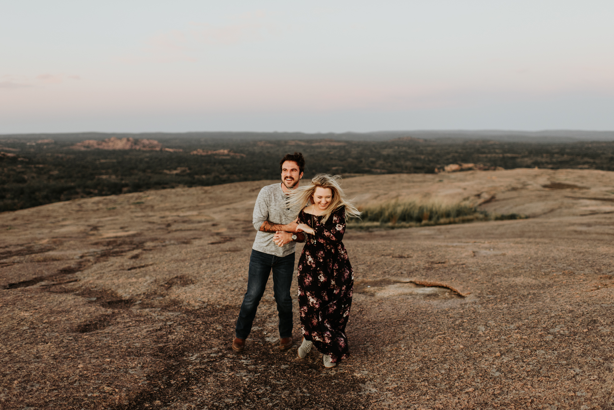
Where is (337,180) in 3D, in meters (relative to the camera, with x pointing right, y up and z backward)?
(0.25, 0.20, -3.25)

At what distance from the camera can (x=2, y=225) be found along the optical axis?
14.0 m

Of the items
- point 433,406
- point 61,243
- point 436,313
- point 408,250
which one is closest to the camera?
point 433,406

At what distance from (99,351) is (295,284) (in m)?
2.60

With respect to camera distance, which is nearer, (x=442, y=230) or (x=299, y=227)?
(x=299, y=227)

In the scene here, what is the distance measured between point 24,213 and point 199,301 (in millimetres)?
15443

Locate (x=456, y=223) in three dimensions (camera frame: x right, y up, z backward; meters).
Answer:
(4.16, -0.51, -10.96)

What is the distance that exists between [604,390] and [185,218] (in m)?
12.3

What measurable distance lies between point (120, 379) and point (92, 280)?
3342 mm

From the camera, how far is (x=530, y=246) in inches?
247

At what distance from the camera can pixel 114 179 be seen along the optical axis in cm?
2967

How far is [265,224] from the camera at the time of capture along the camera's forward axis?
10.5 ft

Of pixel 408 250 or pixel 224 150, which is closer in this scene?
pixel 408 250

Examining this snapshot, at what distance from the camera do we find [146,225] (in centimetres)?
1177

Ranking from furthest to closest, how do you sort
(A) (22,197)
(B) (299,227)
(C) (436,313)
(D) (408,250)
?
(A) (22,197) > (D) (408,250) > (C) (436,313) > (B) (299,227)

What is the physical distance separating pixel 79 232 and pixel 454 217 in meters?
10.6

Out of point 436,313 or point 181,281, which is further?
point 181,281

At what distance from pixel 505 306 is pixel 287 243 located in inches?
93.0

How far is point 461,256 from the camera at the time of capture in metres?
5.93

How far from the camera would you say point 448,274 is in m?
5.15

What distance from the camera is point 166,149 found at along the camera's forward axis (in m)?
72.5

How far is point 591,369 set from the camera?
106 inches

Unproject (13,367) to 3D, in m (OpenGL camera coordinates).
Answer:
(-2.29, -1.26, -3.06)
